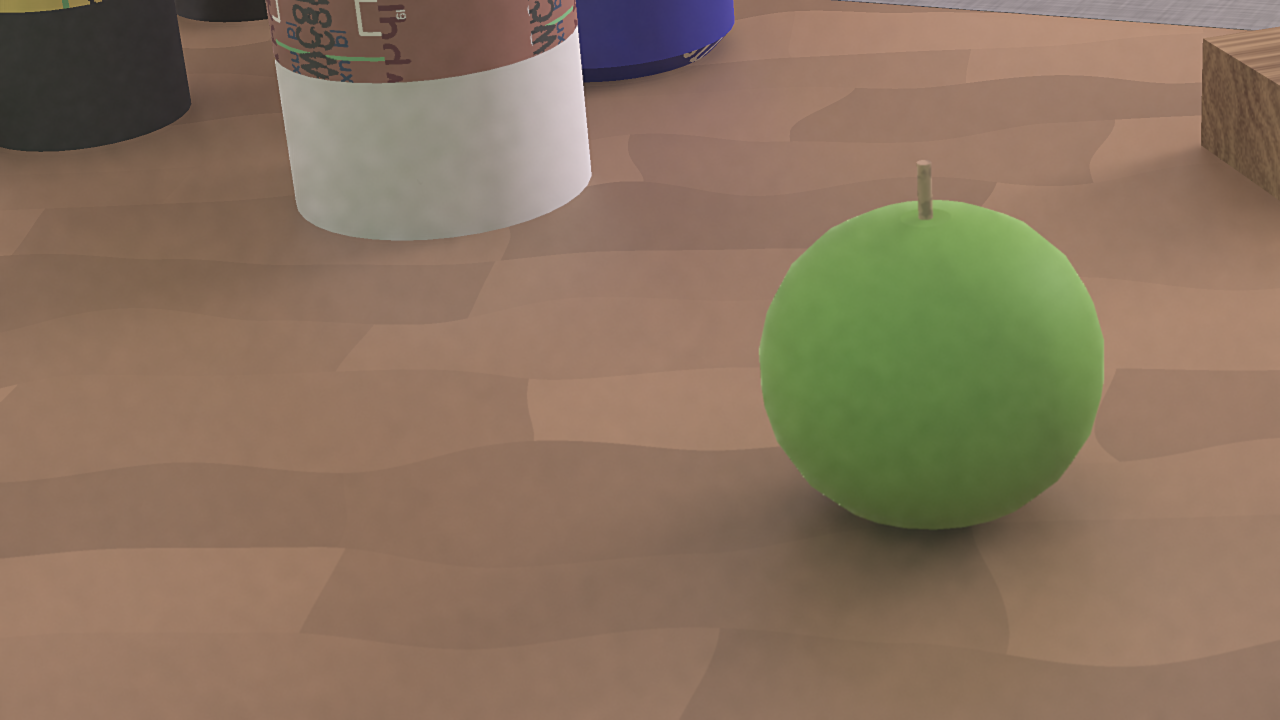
Roughly how far is point column 918, row 458 from point column 682, row 524 in the actual scene?
(A) 0.019 metres
(B) 0.056 metres
(C) 0.032 metres
(D) 0.095 metres

B

Roughly how far is point column 267, row 88 from point column 134, row 62 in the actual scene?
(A) 0.049 metres
(B) 0.030 metres

A

Roughly how far is point column 507, row 185 from point column 876, row 367 in the actual scene?
(A) 0.341 metres
(B) 1.005 metres
(C) 0.198 metres
(D) 0.585 metres

C

What depth would a depth sensor at the camera report for point column 267, row 88?
(A) 0.698 metres
(B) 1.250 metres

A

In this image, which is closer: point column 682, row 524 or point column 134, row 62?
(A) point column 682, row 524
(B) point column 134, row 62

A

